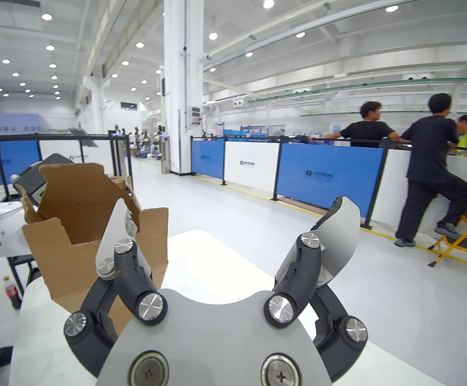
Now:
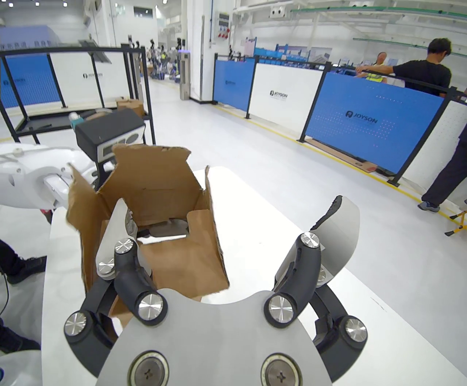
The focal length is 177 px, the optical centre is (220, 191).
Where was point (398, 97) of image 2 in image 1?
[347, 154]
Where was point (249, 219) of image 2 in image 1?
[224, 277]
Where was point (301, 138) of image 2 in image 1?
[274, 197]
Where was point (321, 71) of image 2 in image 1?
[278, 142]
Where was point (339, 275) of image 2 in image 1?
hidden
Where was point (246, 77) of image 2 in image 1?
[219, 151]
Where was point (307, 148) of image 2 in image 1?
[280, 205]
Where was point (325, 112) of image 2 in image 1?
[290, 173]
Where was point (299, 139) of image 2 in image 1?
[272, 198]
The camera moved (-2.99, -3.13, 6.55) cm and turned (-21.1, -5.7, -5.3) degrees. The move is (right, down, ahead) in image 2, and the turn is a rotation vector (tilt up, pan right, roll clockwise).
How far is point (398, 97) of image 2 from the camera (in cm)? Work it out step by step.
In image 1: (347, 154)
Lens distortion: too large to triangulate
Depth by eye: about 176.0 cm
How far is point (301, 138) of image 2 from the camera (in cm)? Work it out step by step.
In image 1: (274, 197)
Lens distortion: small
Without the rotation = (274, 197) rotated by (21.1, 5.7, 5.3) degrees = (300, 135)
Parallax in y = 135 - 138 = -3 px, too small to triangulate
Depth by eye: about 289.0 cm
